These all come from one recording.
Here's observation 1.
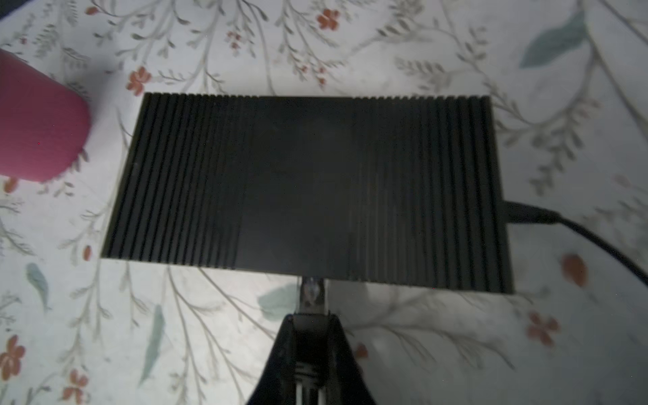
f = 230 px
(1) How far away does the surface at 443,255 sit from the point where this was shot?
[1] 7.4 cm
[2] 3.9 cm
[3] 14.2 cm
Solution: 1
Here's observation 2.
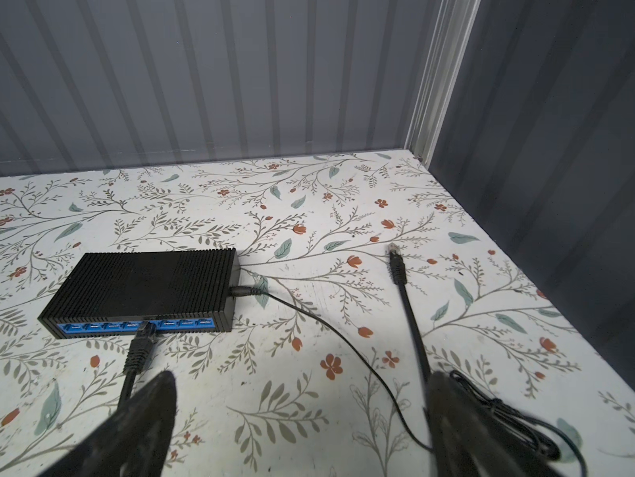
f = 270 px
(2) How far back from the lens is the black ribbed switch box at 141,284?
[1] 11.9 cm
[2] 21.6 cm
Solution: 2
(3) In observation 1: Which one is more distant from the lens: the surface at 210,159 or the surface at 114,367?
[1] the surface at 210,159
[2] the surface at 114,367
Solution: 2
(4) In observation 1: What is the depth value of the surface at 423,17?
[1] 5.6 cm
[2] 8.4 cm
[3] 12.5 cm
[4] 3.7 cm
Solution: 3
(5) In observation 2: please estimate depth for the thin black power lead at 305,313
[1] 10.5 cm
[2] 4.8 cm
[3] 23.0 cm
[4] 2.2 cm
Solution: 3
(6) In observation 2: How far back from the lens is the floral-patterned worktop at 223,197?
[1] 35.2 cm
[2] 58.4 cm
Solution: 1
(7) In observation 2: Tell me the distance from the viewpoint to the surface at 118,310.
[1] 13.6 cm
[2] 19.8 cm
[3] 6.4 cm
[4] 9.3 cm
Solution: 2
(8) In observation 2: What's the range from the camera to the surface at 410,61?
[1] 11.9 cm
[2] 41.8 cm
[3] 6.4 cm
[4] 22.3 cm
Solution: 2
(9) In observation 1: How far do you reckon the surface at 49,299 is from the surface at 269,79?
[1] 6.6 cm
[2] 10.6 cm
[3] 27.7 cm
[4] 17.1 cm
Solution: 4
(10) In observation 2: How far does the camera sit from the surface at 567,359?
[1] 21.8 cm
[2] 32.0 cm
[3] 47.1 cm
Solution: 1
